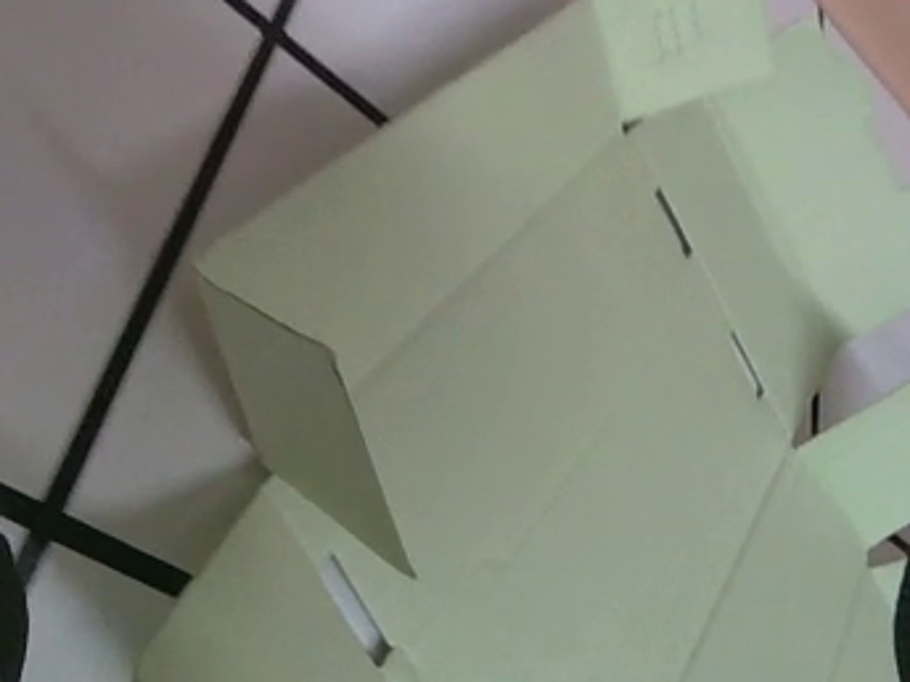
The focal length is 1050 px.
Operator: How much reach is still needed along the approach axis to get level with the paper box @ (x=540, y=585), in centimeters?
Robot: 8.4 cm
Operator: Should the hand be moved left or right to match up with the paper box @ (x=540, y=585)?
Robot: Right
